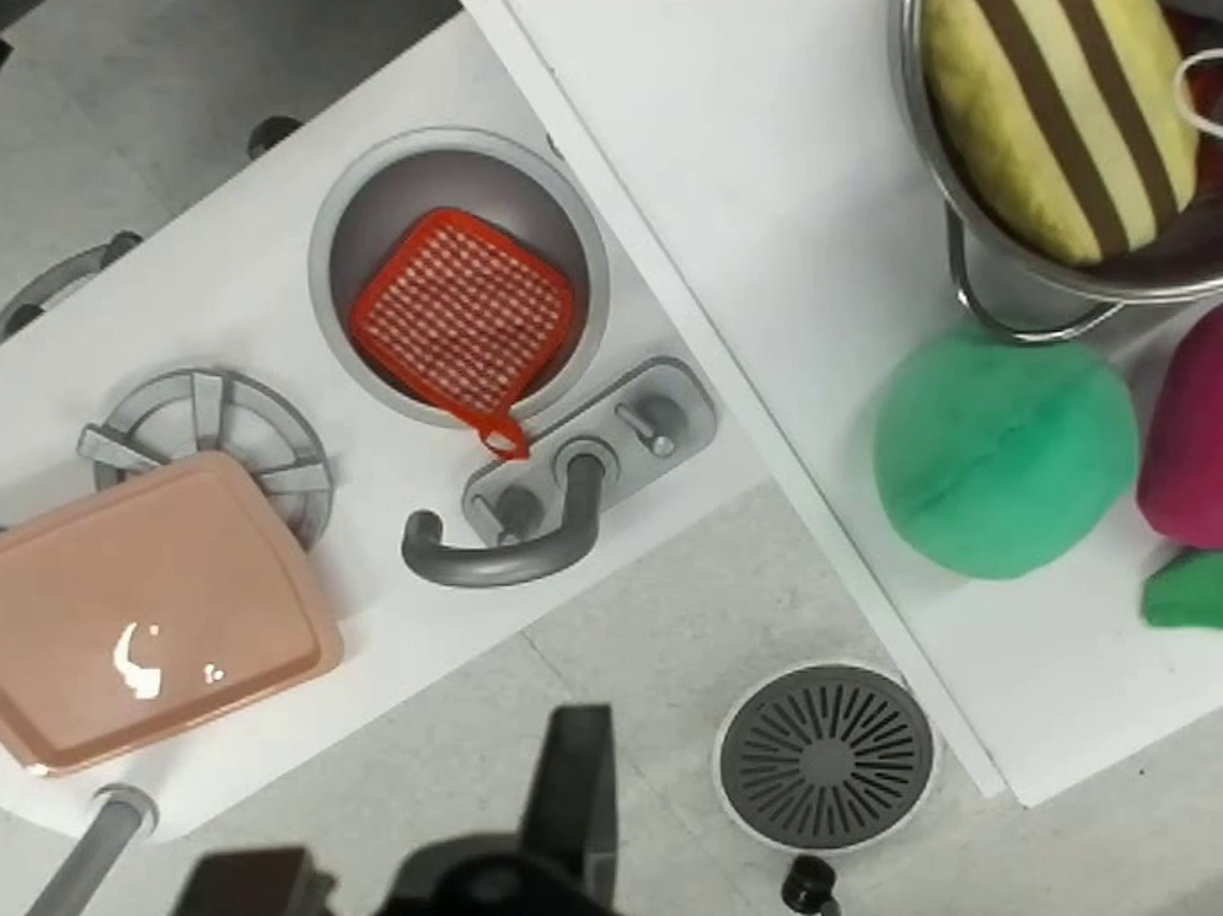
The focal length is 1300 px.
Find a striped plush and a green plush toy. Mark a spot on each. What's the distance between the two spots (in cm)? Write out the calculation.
Striped plush: at (1053, 59), depth ≈ 28.7 cm
Green plush toy: at (1218, 588), depth ≈ 39.1 cm
Offset across the image ≈ 13.7 cm
Depth offset = 39.1 - 28.7 = 10.4 cm
Distance = √(offset across the image² + depth offset²) = √(13.7² + 10.4²) = 17.2 cm
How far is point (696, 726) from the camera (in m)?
1.338
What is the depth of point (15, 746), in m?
0.776
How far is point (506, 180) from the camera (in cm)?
71.4
